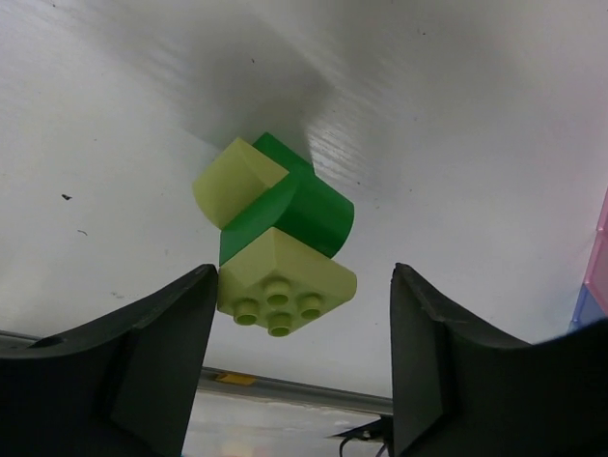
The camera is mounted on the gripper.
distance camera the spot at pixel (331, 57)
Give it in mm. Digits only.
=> 148
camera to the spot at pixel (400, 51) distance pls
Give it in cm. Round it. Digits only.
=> 15
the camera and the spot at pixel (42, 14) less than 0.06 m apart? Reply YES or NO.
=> NO.
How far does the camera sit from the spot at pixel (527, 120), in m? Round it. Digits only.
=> 0.18
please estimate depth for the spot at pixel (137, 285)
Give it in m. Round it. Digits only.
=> 0.25
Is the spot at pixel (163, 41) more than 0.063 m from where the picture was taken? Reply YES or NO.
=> YES.
